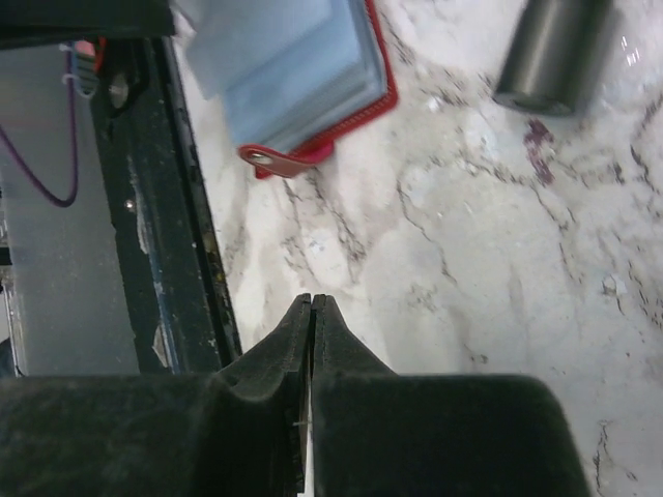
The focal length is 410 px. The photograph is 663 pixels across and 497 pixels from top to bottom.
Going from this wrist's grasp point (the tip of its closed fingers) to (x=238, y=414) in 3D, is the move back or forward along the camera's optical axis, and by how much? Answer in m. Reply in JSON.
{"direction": "back", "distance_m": 0.106}

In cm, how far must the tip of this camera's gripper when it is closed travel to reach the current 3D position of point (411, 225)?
6.5

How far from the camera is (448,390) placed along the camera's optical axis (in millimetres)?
33

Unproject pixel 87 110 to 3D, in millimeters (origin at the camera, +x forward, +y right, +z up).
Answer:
(416, -256, 146)

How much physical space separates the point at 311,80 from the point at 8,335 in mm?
765

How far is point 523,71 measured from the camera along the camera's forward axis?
0.130 m

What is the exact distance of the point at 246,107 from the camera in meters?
0.211

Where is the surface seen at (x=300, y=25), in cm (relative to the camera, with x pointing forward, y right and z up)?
(17.5, -1.5, 9.8)

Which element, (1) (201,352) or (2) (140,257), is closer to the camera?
(1) (201,352)

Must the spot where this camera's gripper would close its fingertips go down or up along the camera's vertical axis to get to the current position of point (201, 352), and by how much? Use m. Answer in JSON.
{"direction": "down", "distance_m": 0.058}

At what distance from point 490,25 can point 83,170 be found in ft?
1.406

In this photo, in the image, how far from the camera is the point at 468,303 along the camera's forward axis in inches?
6.79

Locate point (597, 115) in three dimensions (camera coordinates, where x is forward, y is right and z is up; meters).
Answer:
(0.139, 0.091, 0.047)

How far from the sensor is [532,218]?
0.154 metres

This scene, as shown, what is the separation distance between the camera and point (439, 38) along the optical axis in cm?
17.4

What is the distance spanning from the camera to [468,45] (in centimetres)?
16.6

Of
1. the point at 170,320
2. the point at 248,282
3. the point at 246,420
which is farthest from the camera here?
the point at 170,320

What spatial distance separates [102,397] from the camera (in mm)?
33

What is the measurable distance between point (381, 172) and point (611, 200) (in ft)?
0.314

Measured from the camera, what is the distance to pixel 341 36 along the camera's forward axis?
0.574ft

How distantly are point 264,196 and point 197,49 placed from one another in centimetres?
8.8

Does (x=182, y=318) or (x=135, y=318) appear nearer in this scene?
(x=182, y=318)

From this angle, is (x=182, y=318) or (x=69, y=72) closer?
(x=182, y=318)

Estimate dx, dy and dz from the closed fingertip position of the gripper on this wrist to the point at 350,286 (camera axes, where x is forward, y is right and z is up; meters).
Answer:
(0.063, 0.014, 0.001)

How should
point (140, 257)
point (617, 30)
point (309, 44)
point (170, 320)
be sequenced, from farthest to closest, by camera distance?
point (140, 257) > point (170, 320) > point (309, 44) > point (617, 30)

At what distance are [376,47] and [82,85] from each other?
0.376 m

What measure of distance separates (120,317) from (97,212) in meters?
0.112
